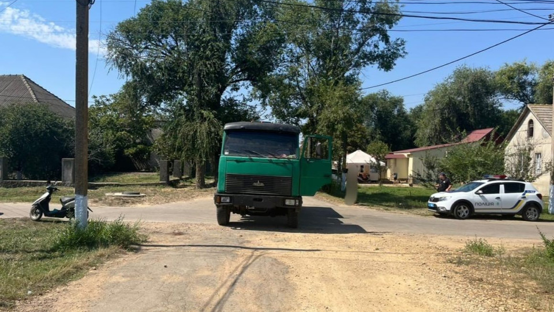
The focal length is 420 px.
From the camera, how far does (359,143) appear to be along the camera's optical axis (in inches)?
1734

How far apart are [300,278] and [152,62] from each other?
72.3ft

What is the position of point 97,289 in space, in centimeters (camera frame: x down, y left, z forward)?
(178, 239, 561)

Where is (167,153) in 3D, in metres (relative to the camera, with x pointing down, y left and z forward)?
(-0.14, 7.74, 29.75)

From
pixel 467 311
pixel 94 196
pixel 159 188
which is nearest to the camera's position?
pixel 467 311

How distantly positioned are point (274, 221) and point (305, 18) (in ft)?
50.2

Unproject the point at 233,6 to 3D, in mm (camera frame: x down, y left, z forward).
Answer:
(-9198, 2676, 25812)

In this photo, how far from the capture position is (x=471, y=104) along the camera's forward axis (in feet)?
145

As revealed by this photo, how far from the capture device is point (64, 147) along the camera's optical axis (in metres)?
25.2

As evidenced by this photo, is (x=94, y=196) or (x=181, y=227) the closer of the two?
(x=181, y=227)

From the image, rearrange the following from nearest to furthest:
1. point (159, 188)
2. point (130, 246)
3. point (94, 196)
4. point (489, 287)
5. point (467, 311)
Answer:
point (467, 311), point (489, 287), point (130, 246), point (94, 196), point (159, 188)

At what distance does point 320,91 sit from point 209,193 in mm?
8167

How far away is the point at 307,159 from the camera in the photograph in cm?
1163

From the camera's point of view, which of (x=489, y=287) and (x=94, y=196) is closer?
(x=489, y=287)

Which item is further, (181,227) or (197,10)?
(197,10)

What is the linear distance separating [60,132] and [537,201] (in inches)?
977

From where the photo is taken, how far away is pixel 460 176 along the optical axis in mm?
20719

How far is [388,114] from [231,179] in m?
50.4

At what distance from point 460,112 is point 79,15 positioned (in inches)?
1700

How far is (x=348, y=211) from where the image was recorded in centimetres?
1727

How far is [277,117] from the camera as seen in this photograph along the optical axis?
82.8ft

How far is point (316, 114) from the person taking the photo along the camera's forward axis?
23.9m

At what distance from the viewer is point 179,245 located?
8.71m
